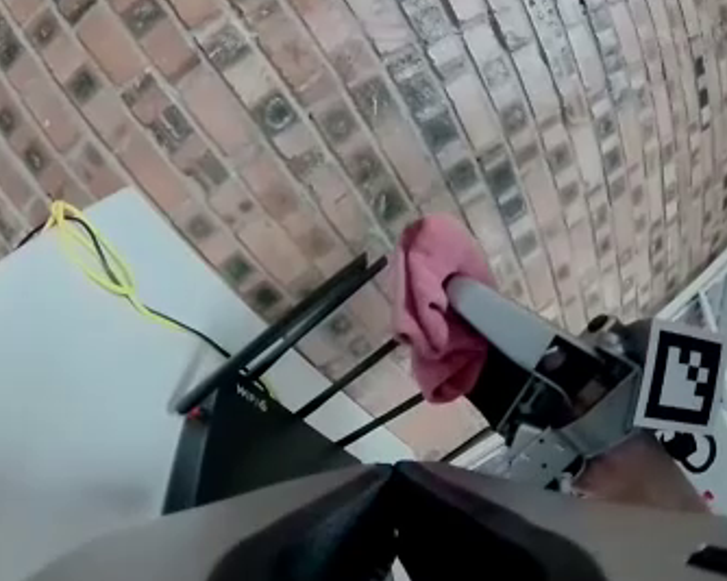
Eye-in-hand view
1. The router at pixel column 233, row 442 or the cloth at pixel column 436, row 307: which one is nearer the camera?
Going with the cloth.
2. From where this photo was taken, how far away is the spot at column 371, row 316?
Approximately 590 millimeters.
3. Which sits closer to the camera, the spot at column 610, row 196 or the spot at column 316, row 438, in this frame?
The spot at column 316, row 438 is closest.
